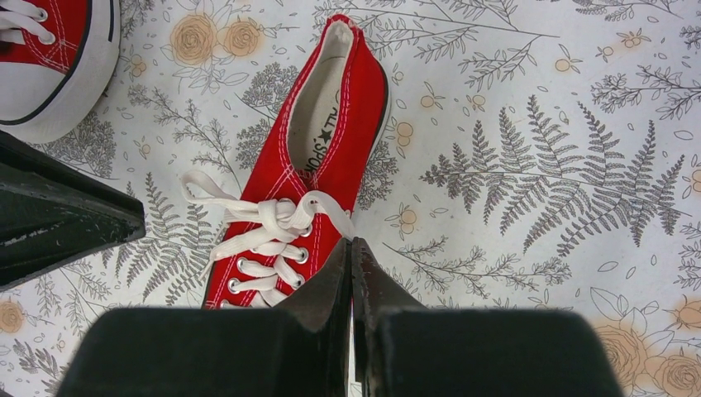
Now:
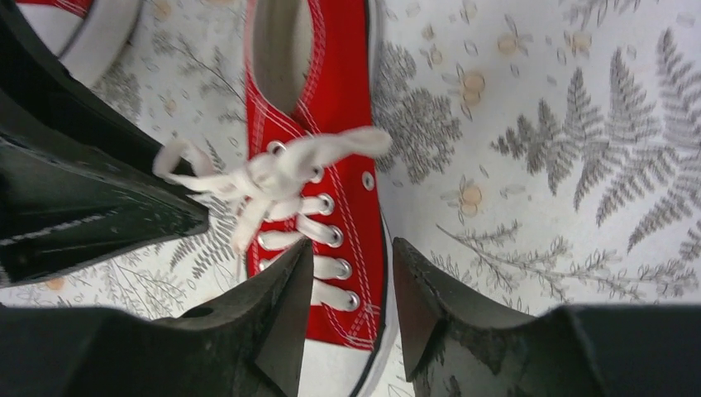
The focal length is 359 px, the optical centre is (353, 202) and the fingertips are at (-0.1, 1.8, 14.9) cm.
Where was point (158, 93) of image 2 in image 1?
[133, 139]
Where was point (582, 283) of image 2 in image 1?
[495, 280]
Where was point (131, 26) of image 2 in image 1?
[108, 80]
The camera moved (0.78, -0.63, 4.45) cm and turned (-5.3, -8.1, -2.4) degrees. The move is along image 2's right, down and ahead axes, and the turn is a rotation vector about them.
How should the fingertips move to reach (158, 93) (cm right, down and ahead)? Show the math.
In image 1: (133, 139)
Lens distortion: small
Without the rotation = (133, 139) rotated by (5.3, 8.1, 2.4) degrees = (197, 102)
Disparity in x = 197 - 158 = 39 px
Pixels from centre = 197 - 353 = -156 px
Depth = (focal length * move right - pixels from centre * move ahead) / disparity = (359 * 0.78 - (-156) * 4.45) / 39 = (280.02 - (-694.2)) / 39 = 974.22 / 39 = 25.0 cm
Right of the camera ~ -13.8 cm
Down from the camera ~ -7.7 cm
Offset = (right, down, depth) - fingertips = (-13.8, -7.7, 25.0) - (-0.1, 1.8, 14.9) = (-13.7, -9.5, 10.1) cm
If I closed now, would that point be between the fingertips? no
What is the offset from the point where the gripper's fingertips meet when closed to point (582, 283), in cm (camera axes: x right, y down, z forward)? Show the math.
In image 1: (495, 280)
Lens distortion: small, but there's too little parallax to triangulate reliably
Estimated depth ~ 18.1 cm
Right of the camera ~ 11.7 cm
Down from the camera ~ 4.1 cm
Offset = (right, down, depth) - fingertips = (11.7, 4.1, 18.1) - (-0.1, 1.8, 14.9) = (11.8, 2.3, 3.2) cm
If I closed now, would that point be between the fingertips? no
